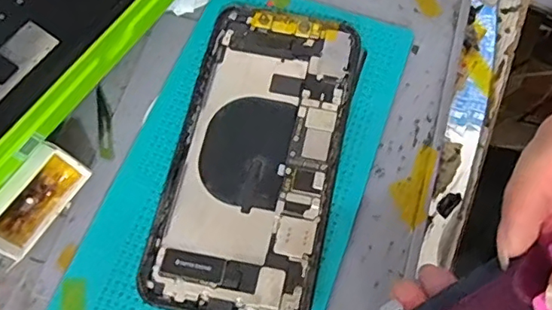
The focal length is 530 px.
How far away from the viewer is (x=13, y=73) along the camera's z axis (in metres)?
0.25

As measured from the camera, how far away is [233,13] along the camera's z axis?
275mm

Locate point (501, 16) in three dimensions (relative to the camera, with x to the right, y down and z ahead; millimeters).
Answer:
(128, -79, 283)

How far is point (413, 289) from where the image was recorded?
0.19 metres

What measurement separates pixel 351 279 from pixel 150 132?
0.12 m

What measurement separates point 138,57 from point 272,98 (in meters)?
0.08

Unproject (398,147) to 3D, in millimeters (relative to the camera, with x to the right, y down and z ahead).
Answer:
(61, -4, 258)

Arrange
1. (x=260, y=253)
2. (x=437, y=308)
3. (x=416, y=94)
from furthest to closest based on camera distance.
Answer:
(x=416, y=94) > (x=260, y=253) > (x=437, y=308)

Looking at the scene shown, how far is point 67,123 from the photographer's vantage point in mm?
276

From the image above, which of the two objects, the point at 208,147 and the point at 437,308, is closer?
the point at 437,308

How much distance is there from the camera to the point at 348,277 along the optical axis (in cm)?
24.1

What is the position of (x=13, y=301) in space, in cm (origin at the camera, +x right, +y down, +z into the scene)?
(-11.4, 6.4, 25.3)

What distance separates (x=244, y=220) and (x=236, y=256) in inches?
0.65

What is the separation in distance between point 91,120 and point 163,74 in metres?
0.04

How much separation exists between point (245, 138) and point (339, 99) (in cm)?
5.0

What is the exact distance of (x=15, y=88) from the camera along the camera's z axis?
251 mm

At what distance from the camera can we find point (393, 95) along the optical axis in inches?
10.44

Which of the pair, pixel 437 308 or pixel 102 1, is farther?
pixel 102 1

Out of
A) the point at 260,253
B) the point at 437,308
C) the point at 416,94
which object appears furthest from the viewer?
the point at 416,94

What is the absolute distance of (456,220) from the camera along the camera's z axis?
25.1 cm

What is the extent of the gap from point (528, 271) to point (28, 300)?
213 mm

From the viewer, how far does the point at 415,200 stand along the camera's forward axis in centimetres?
24.8

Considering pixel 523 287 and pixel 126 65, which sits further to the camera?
pixel 126 65
